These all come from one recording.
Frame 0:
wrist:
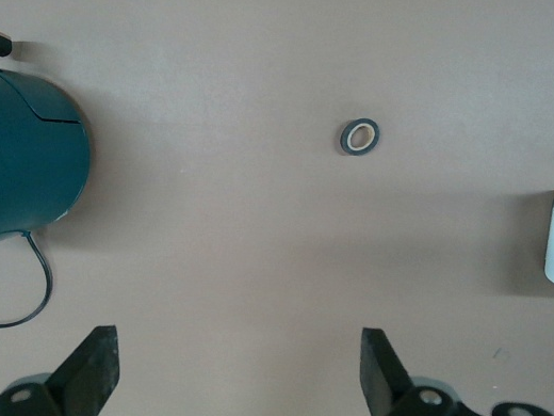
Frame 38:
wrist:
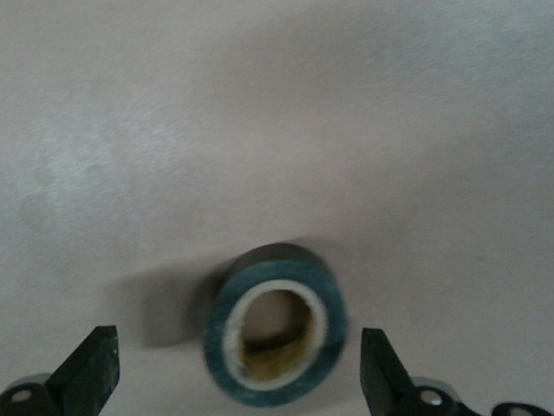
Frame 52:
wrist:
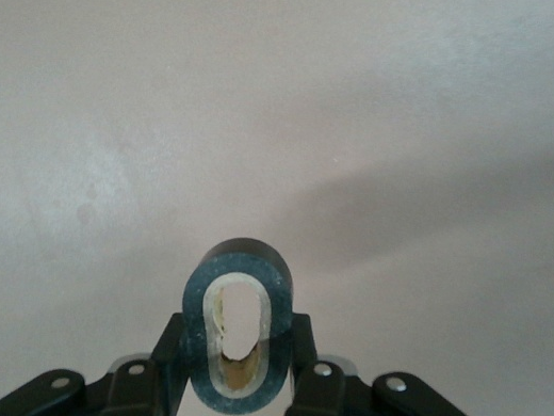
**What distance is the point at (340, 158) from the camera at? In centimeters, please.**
27.2

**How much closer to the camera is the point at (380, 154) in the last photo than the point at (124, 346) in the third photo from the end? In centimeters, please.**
38.7

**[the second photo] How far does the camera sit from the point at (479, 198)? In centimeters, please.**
14.6

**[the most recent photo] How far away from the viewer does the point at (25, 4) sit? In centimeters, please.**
25.3

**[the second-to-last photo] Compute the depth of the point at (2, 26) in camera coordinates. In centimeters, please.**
13.4

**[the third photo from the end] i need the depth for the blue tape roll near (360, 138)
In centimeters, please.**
60.9

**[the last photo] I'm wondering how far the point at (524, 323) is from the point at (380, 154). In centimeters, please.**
15.8

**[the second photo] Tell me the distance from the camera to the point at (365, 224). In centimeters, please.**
14.8

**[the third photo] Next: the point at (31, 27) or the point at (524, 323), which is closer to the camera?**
point at (31, 27)

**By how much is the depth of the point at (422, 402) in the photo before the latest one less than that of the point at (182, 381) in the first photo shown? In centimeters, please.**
56.3

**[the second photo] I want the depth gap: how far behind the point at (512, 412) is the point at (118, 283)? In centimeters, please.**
5.5

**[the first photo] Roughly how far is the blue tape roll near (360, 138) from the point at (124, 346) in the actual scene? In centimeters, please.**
49.4

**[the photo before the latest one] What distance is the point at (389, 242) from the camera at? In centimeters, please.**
15.0

